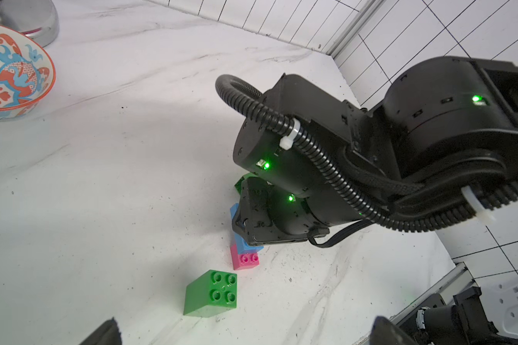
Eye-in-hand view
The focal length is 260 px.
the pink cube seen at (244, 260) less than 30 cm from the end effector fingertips yes
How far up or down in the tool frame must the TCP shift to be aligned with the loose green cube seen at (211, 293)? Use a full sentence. The gripper's vertical error to the loose green cube seen at (211, 293), expressed in its own frame, is 11.7 cm down.
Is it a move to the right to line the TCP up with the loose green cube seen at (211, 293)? no
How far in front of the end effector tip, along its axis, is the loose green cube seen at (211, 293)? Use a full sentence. Only counting the approach direction, the loose green cube seen at (211, 293) is forward of the fingertip plane by 11.7 cm.
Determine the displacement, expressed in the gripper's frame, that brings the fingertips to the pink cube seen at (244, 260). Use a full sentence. Using the gripper's own axes, the move from the fingertips to the pink cube seen at (244, 260) is 1.4 cm right, 15.8 cm down and 20.5 cm forward.
